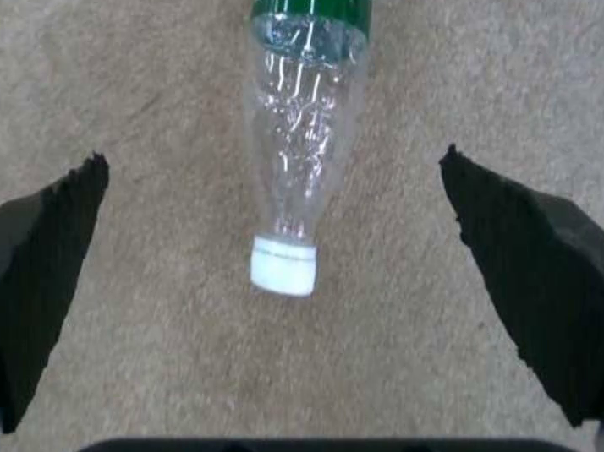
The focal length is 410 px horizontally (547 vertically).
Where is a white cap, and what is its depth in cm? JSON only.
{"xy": [283, 269], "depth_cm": 18.5}
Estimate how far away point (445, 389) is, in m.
0.203
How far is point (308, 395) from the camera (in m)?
0.214
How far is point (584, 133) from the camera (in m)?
0.202
